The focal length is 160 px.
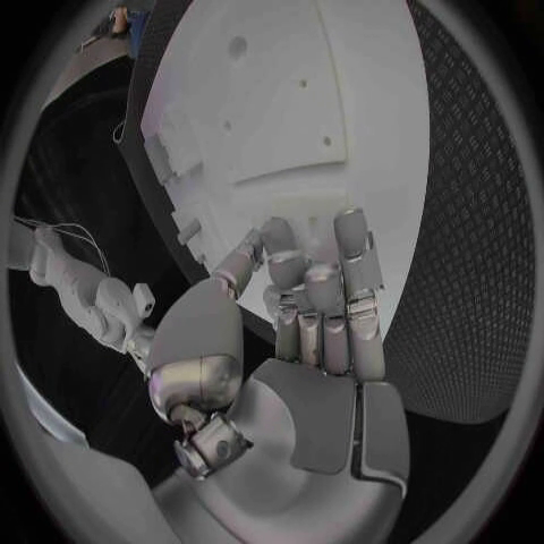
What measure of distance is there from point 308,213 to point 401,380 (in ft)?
0.851

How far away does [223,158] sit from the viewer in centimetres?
13.4

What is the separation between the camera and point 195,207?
202 millimetres

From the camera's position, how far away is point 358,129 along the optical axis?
0.069m

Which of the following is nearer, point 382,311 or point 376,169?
point 376,169

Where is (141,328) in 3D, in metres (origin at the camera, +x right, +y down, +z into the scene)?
(-0.264, 0.088, 0.226)

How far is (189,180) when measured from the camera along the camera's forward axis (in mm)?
193

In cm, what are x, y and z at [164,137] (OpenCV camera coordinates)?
(-14.6, -14.3, 14.2)

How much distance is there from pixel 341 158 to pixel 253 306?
0.286 m

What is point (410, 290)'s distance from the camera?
10.5 cm

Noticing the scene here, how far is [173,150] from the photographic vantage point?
5.62 inches

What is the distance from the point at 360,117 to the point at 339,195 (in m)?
0.044

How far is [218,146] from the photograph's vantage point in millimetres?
129

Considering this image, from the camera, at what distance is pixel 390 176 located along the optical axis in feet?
0.240

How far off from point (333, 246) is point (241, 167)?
0.328 feet

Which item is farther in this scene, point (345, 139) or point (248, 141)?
point (248, 141)

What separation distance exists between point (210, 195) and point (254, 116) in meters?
0.114

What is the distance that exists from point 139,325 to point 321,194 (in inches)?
13.83

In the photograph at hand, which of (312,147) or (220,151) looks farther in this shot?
(220,151)

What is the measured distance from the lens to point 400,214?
0.081 m

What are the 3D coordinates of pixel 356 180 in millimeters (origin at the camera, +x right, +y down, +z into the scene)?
(54, -49, 88)
